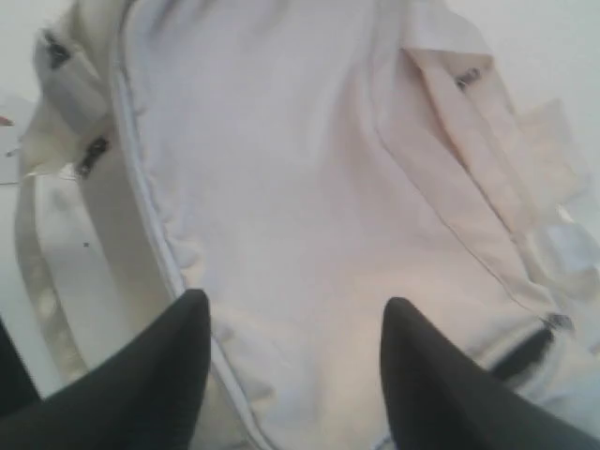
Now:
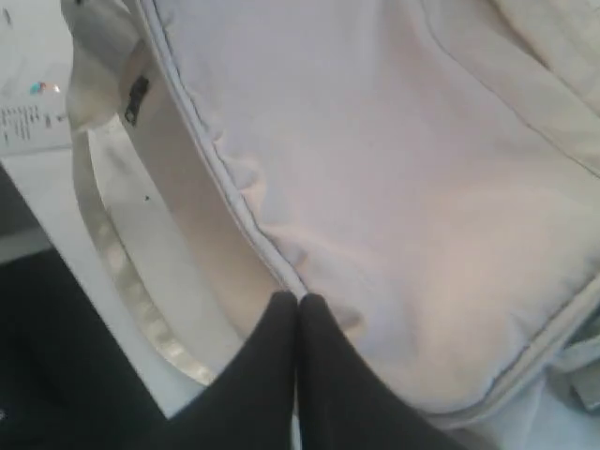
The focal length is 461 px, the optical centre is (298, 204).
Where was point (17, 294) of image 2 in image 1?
out of view
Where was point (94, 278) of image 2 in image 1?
[21, 322]
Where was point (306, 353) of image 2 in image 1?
on the gripper
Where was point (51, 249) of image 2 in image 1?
out of view
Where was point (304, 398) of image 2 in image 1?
on the gripper
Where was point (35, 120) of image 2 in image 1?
out of view
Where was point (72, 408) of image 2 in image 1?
out of view
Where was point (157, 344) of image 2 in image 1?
hidden
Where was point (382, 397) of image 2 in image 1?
on the gripper
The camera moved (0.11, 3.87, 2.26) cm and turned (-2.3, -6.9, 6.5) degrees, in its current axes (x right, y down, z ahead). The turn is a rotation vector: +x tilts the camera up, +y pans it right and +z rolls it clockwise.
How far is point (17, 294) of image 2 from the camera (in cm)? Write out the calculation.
Same point in image 1: out of view, so can't triangulate
Estimated depth ≈ 38.0 cm
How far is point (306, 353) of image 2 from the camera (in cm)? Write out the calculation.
Same point in image 1: it moves with the camera, so can't triangulate
Estimated depth ≈ 9.0 cm
